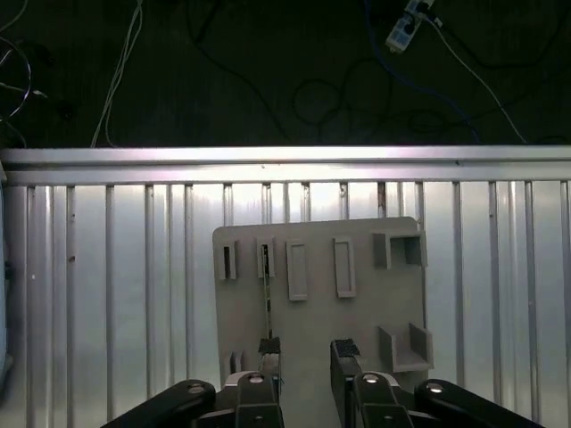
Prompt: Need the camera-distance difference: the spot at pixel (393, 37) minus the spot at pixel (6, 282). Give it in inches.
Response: 34.6 inches

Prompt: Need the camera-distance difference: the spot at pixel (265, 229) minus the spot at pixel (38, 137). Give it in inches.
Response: -32.0 inches

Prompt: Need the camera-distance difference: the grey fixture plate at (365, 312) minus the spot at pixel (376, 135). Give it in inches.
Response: -33.6 inches

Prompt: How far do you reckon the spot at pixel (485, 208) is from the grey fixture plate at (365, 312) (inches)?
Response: 6.7 inches

